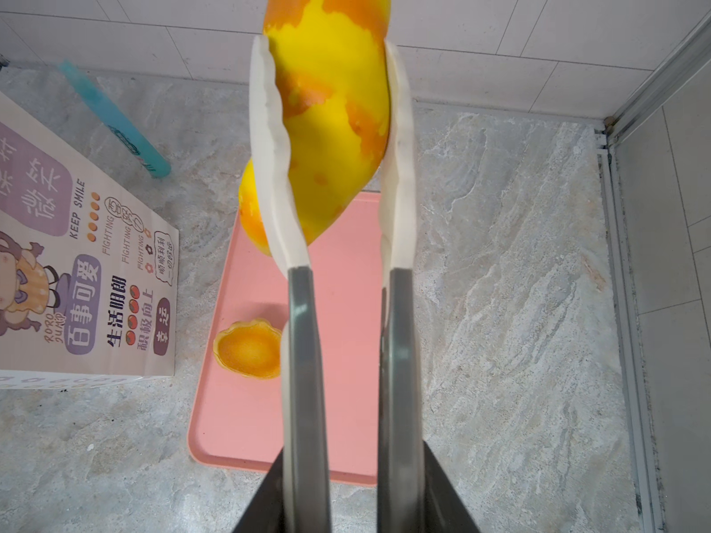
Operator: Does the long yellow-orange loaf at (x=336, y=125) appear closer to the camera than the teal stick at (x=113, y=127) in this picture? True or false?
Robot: True
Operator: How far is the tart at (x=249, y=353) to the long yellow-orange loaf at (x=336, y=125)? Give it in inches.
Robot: Around 12.6 inches
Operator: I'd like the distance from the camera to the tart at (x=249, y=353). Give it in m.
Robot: Around 0.362 metres
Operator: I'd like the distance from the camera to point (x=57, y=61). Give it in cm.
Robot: Around 61.3 centimetres
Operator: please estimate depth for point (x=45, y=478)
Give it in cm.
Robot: Around 36.3 centimetres
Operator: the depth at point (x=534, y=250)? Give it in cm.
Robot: Around 45.8 centimetres
